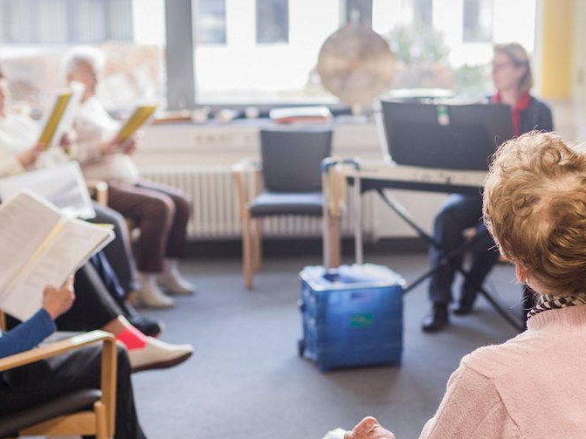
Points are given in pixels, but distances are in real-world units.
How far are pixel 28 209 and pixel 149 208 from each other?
2298mm

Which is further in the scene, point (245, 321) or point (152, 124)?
point (152, 124)

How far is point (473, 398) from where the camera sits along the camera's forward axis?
123 cm

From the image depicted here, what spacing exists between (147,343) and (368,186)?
3.66 ft

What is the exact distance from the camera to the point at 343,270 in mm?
3956

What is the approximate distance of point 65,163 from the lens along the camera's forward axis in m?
4.34

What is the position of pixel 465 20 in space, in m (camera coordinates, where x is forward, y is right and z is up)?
(5.84, 1.03, 1.20)

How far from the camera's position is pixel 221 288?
200 inches

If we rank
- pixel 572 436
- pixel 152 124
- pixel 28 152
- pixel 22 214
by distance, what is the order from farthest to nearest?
pixel 152 124 → pixel 28 152 → pixel 22 214 → pixel 572 436

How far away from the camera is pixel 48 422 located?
2.27 metres

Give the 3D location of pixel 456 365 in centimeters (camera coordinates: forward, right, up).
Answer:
(368, 62, -55)

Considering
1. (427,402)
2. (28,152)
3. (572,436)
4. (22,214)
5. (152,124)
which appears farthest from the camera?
(152,124)

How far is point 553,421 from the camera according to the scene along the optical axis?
3.99 ft

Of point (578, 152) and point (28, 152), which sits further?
point (28, 152)

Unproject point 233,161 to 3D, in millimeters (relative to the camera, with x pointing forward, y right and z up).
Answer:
(5633, -338, 335)

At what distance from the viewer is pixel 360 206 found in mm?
3947

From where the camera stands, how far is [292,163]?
5.27 meters

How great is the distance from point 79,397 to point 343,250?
11.2ft

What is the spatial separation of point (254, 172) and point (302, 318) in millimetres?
1477

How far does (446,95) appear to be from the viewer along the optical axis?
5.81 meters

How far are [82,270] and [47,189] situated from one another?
59cm

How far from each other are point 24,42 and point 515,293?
3152 mm

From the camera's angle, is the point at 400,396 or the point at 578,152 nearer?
the point at 578,152
